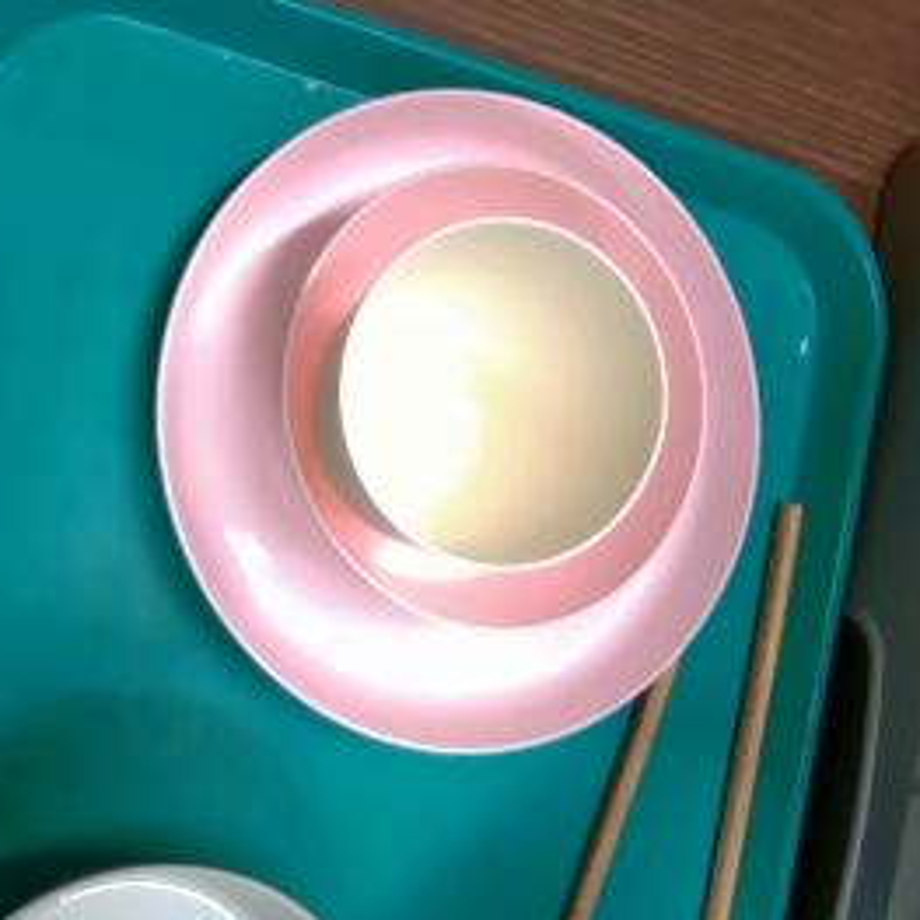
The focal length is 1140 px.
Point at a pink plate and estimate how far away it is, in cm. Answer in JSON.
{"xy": [442, 687], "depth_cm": 33.5}
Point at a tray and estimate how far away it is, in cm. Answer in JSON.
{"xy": [113, 746], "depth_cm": 31.7}
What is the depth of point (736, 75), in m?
0.369
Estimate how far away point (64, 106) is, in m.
0.303
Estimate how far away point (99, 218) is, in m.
0.308
